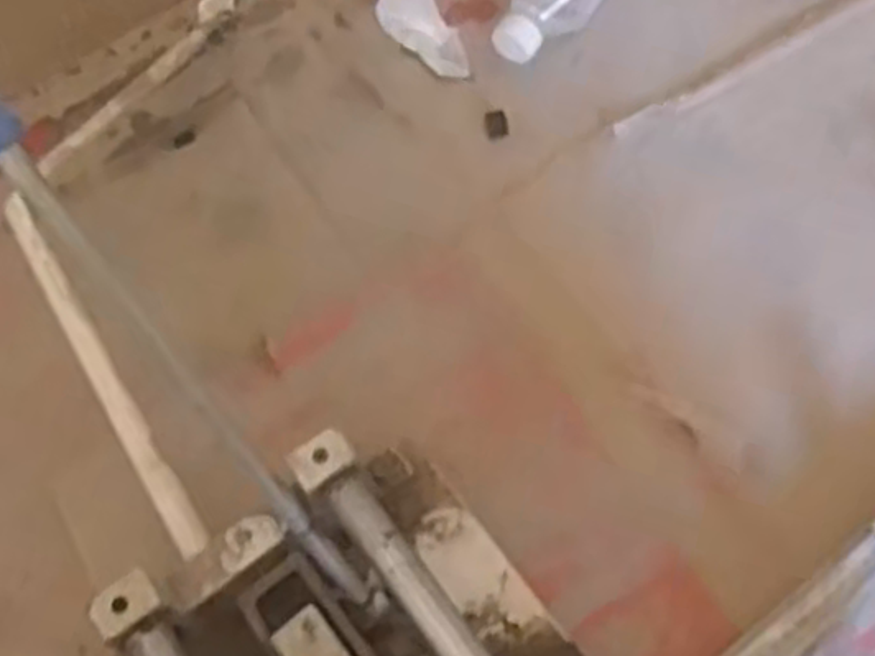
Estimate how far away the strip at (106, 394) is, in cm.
58.3
